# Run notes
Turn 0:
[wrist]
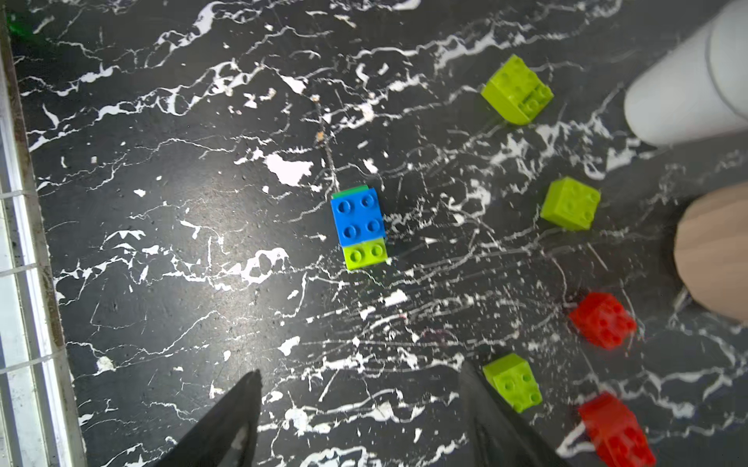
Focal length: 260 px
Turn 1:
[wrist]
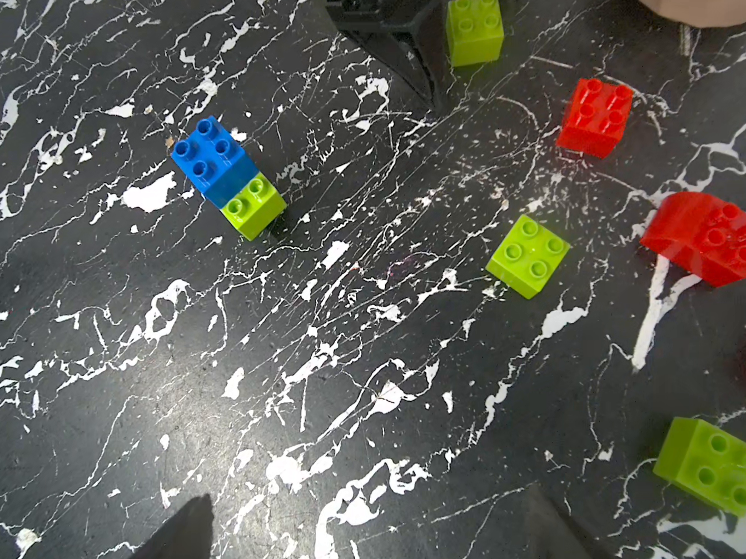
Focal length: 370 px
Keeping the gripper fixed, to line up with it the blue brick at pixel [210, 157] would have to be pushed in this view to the right.
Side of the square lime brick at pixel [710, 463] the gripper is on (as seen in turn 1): left
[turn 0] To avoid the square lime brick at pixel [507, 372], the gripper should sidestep left.
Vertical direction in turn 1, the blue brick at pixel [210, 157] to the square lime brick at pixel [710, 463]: down.
